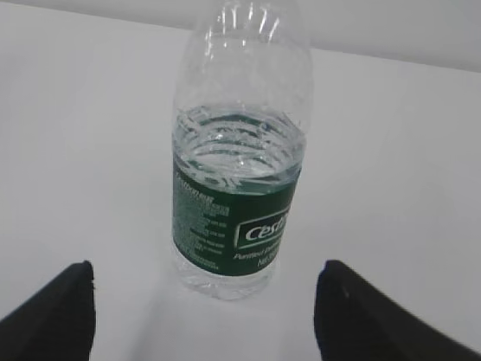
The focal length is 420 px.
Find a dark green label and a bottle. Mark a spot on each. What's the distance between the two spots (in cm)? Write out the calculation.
Dark green label: pixel (227, 233), depth ~ 19.2 cm
Bottle: pixel (234, 190), depth ~ 17.7 cm
Gap across the image ~ 2.0 cm
Depth gap = 19.2 - 17.7 = 1.5 cm
Total distance = sqrt(gap across the image**2 + depth gap**2) = sqrt(2.0**2 + 1.5**2) = 2.5 cm
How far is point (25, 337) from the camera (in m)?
0.078
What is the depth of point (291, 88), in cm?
41.7
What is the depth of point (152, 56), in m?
0.452
